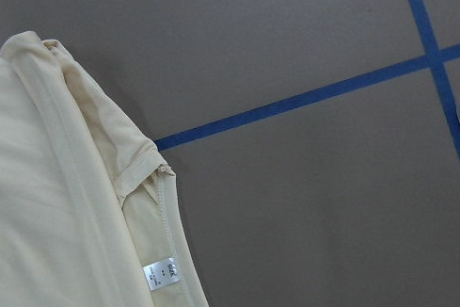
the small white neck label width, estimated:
2.7 centimetres.
